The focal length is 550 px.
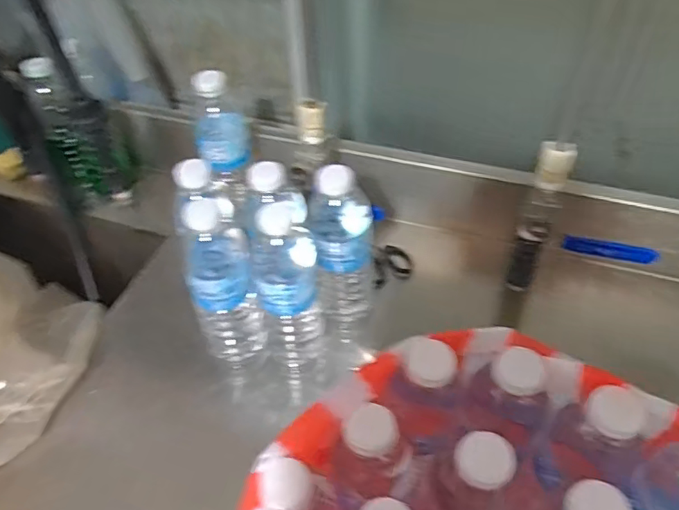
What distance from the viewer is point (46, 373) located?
55.3cm

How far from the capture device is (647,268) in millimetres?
658

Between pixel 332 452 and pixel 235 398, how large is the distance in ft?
0.926

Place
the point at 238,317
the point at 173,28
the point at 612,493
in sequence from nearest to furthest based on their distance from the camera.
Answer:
the point at 612,493 → the point at 238,317 → the point at 173,28

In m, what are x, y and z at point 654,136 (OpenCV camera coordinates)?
(0.370, -0.139, 0.652)

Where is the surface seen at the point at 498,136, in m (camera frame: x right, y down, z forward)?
(0.211, -0.157, 0.737)

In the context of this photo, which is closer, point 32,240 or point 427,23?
point 427,23

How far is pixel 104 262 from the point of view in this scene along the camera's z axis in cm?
77.4

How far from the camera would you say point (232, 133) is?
25.93 inches

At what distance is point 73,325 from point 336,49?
18.87 inches

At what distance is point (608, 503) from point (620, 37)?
0.532 metres

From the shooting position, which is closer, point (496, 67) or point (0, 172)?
point (496, 67)

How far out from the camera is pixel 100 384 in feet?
1.964

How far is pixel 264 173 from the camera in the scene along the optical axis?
1.672 ft

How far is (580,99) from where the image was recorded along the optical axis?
0.677 metres

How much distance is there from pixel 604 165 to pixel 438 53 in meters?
0.251

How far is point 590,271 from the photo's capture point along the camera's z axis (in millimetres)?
682

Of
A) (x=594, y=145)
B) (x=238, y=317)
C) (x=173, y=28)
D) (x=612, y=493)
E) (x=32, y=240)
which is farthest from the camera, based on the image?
(x=32, y=240)

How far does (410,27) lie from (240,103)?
302mm

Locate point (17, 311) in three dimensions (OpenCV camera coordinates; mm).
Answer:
(-343, 60, 591)

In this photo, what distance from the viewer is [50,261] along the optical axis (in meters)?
1.173

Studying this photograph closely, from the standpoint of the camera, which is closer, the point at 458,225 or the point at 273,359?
the point at 273,359

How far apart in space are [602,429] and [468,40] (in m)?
0.522
